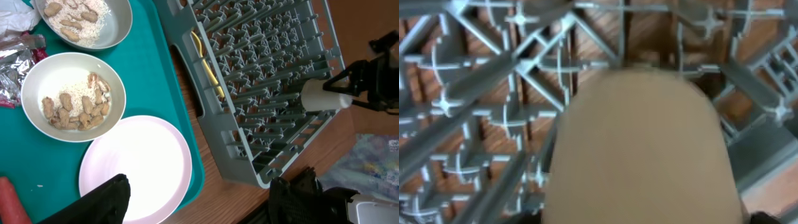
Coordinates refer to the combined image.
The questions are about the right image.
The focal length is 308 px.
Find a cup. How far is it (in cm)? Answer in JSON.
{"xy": [640, 173], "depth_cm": 7.4}
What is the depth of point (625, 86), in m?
0.09
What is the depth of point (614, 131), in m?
0.08
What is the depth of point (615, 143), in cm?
7.8
